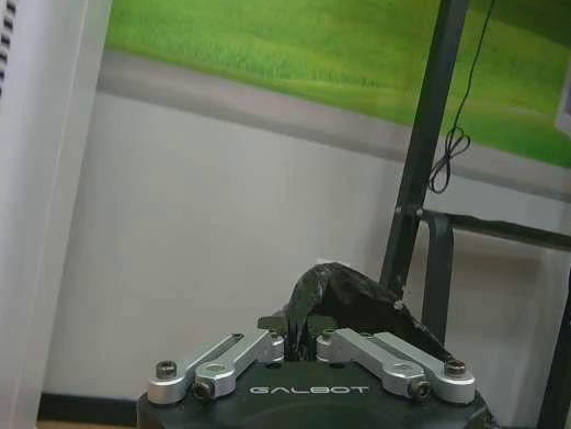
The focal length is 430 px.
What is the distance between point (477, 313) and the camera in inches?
43.64

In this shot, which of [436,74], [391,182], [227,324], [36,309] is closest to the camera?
[36,309]

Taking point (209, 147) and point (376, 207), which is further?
point (376, 207)

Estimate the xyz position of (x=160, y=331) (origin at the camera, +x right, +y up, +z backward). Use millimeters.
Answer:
(-271, -255, -920)

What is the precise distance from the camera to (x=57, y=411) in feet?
2.86

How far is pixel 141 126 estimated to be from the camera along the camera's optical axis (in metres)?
0.88

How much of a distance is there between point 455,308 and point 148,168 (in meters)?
0.81

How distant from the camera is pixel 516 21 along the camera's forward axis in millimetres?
1070

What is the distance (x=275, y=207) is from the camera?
959 millimetres

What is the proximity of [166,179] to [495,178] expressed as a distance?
2.625 ft

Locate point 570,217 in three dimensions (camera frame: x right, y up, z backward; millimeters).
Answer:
(758, -9, -1162)

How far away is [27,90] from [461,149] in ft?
3.07

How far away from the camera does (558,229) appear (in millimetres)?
1150

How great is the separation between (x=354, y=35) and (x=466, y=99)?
0.32 meters

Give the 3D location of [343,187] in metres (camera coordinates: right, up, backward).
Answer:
(0.132, 0.061, -0.995)

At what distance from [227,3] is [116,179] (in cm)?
42.9

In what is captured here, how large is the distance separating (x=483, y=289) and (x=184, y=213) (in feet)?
2.53

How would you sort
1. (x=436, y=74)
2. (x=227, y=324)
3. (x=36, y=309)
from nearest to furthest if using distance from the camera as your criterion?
(x=36, y=309) → (x=436, y=74) → (x=227, y=324)

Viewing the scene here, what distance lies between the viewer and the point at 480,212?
1.08 metres

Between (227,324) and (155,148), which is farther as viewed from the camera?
(227,324)

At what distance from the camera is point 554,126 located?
3.681 feet

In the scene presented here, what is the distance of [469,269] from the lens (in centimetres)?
109.2

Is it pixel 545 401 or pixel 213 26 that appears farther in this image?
pixel 545 401
